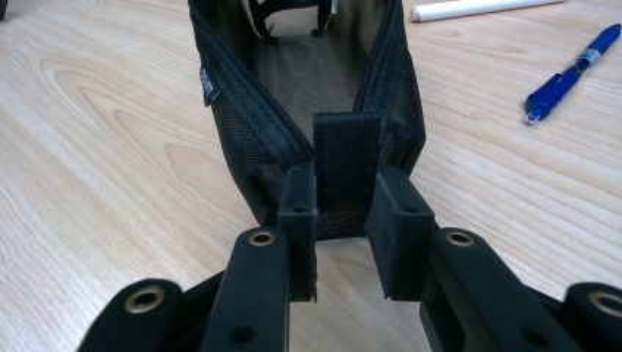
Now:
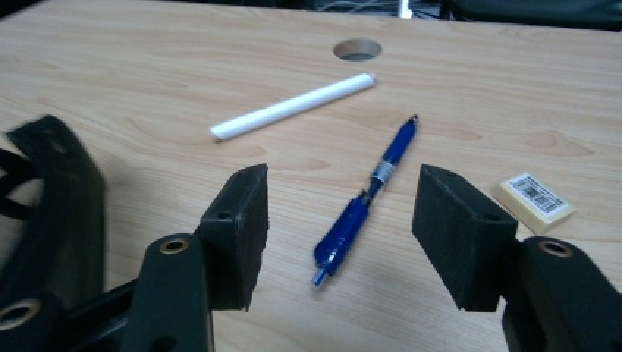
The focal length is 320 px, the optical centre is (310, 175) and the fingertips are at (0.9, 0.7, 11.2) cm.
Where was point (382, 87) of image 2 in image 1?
[573, 3]
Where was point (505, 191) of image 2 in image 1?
out of view
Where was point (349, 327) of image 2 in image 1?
[562, 153]
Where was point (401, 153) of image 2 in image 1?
[606, 47]
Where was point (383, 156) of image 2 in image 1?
[589, 46]
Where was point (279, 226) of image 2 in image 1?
[485, 84]
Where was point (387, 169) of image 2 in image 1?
[595, 55]
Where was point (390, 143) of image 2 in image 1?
[592, 40]
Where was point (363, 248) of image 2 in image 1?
[568, 109]
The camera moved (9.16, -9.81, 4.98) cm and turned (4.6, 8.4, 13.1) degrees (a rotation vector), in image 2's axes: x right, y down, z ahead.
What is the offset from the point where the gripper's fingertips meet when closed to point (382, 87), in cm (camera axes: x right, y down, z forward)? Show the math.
In image 1: (573, 3)
Lens distortion: small
Without the rotation = (573, 3) rotated by (-4.6, -8.4, -13.1) degrees = (458, 6)
Shift in y = 6 - 87 = -81 px
Pixels from centre = 6 - 175 = -169 px
Depth = (focal length × move down - pixels from centre × move ahead) / shift = (320 × (-9.81) - (-169) × 4.98) / (-81) = (-3139.2 - (-841.62)) / (-81) = -2297.58 / (-81) = 28.4 cm
Right of the camera = (x - centre x) × depth / focal length = (382 - 310) × 28.4 / 320 = 6.4 cm
Down from the camera = (y - centre y) × depth / focal length = (87 - 175) × 28.4 / 320 = -7.8 cm
From the fingertips = (right, down, depth) - fingertips = (6.4, -7.8, 28.4) - (0.9, 0.7, 11.2) = (5.5, -8.5, 17.2) cm
Is that point where the fingertips would close? no
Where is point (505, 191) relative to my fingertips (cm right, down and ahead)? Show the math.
In image 1: out of view, so can't triangulate
Depth by eye ≈ 18.1 cm
Right of the camera = (x - centre x) × depth / focal length = (505 - 310) × 18.1 / 320 = 11.0 cm
Down from the camera = (y - centre y) × depth / focal length = (191 - 175) × 18.1 / 320 = 0.9 cm
From the fingertips = (right, down, depth) - fingertips = (11.0, 0.9, 18.1) - (0.9, 0.7, 11.2) = (10.1, 0.2, 6.9) cm
Is that point where the fingertips would close? no
